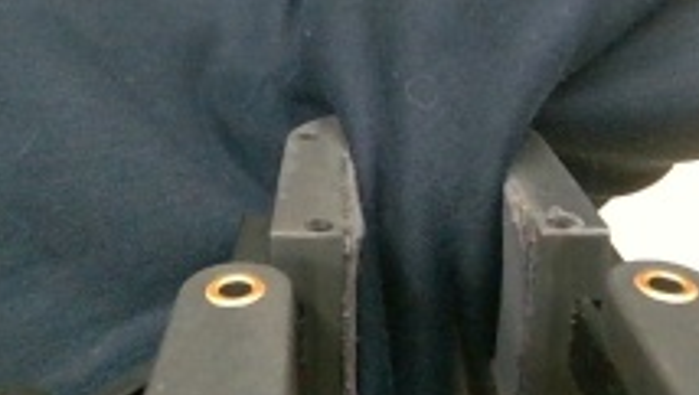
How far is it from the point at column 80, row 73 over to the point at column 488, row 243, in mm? 66
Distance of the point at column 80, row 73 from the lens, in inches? 4.2
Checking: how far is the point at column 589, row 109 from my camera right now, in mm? 110
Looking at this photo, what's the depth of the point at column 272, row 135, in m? 0.115
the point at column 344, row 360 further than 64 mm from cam Yes
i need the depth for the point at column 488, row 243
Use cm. 9.2
